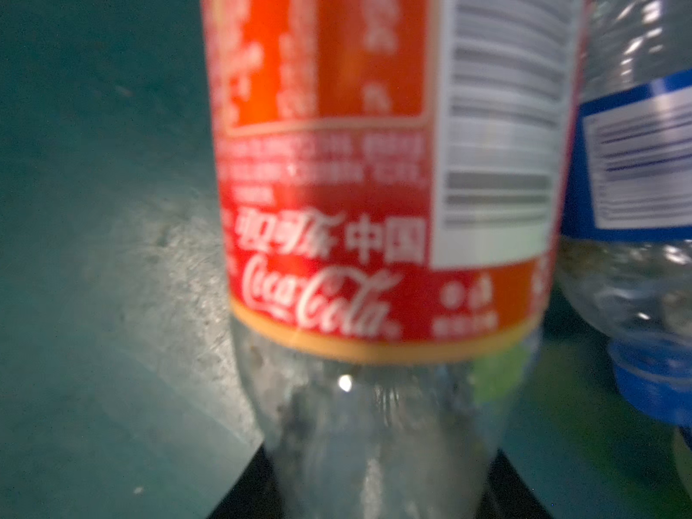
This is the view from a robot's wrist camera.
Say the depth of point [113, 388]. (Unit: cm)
12.6

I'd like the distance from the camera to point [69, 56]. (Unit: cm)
10.2

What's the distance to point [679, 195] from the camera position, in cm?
7.0

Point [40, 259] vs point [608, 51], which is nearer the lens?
point [608, 51]

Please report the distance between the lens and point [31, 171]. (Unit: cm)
10.9

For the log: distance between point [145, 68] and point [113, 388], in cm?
11.5

